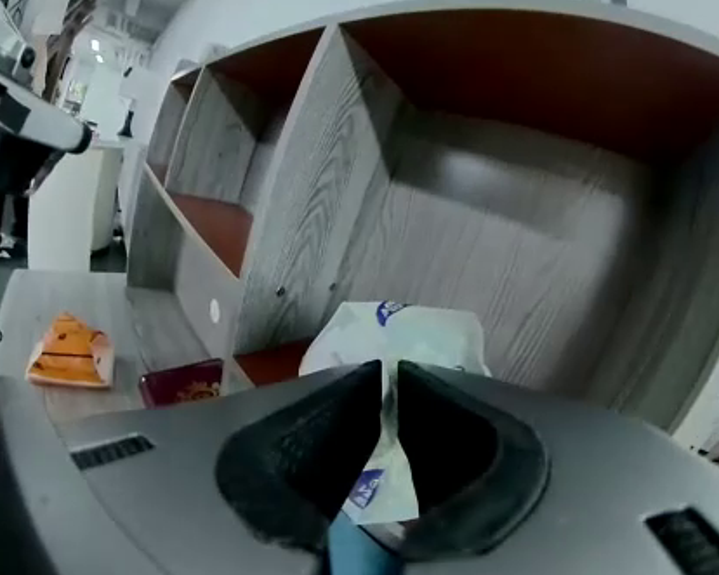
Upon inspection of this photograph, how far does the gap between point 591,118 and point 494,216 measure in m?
0.11

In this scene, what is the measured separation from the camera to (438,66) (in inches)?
5.52

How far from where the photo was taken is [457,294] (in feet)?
0.75

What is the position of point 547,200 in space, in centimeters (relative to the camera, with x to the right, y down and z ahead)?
(15.2, -6.6, 17.1)

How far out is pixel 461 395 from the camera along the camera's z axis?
83 mm

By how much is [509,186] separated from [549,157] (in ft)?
0.14

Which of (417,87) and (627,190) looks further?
(417,87)

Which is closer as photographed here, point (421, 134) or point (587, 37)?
point (587, 37)

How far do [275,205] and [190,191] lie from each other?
1.031 feet

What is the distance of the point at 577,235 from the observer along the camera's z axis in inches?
6.32

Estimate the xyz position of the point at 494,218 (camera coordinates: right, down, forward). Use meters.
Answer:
(0.115, -0.057, 0.200)

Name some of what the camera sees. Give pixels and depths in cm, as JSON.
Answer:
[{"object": "dark red booklet", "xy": [186, 384], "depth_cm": 42.1}]

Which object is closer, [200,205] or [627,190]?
[627,190]

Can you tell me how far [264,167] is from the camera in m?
0.40

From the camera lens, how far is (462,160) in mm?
210

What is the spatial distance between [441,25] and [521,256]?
0.584ft

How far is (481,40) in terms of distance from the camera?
9.5 cm

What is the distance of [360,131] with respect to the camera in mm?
197
